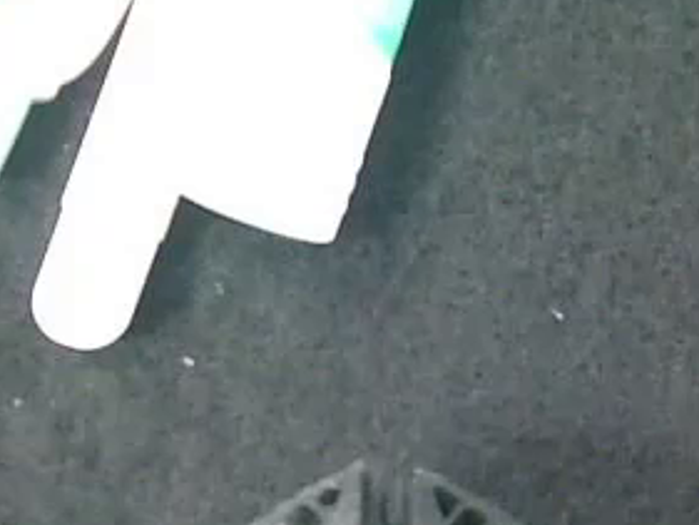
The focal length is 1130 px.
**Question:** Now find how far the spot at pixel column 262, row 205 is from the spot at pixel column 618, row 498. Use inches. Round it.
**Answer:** 2

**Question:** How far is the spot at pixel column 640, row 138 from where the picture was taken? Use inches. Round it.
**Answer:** 5

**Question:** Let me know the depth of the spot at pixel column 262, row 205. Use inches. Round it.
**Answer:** 5

